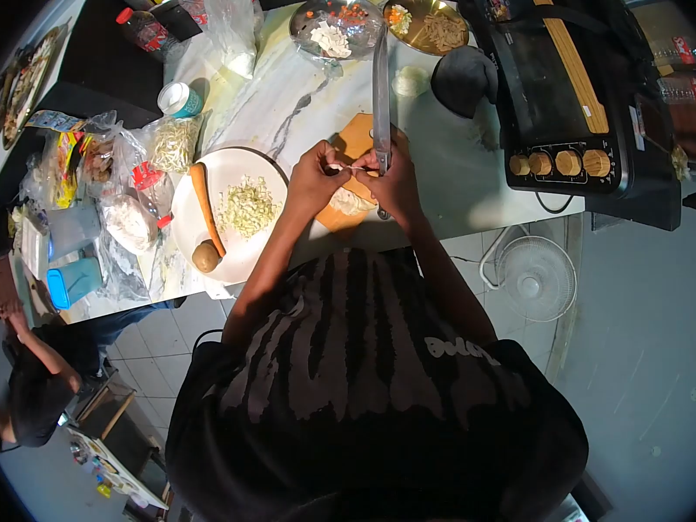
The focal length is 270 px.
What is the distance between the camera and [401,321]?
278 mm

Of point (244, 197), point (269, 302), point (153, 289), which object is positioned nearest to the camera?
point (269, 302)

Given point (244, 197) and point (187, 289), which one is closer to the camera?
point (244, 197)

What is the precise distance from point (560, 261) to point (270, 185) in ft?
4.383

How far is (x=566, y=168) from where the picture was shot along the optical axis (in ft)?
0.962

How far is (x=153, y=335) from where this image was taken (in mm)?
1492

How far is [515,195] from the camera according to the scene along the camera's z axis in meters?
0.517

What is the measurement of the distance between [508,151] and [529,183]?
9.1 centimetres

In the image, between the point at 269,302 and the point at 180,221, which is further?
the point at 180,221

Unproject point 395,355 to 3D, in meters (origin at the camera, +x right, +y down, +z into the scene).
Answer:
(0.044, 0.087, 0.234)

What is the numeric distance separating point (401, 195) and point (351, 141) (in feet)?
0.526

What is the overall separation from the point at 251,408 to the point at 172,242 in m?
0.454

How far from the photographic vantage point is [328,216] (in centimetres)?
48.7

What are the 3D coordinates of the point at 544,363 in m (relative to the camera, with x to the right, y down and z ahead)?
(1.842, 0.954, 1.875)

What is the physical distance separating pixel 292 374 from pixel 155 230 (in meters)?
0.458

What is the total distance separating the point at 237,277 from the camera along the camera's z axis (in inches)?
20.10

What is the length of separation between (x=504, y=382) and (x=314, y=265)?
0.316 m

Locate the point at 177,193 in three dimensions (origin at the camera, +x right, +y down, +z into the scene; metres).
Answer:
(-0.340, -0.136, 0.442)

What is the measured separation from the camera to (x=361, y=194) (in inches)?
18.96

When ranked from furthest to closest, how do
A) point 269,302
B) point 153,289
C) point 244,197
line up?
point 153,289 → point 244,197 → point 269,302

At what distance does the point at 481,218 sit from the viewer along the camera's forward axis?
52.2 cm

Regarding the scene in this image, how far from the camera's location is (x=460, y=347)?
23.7cm
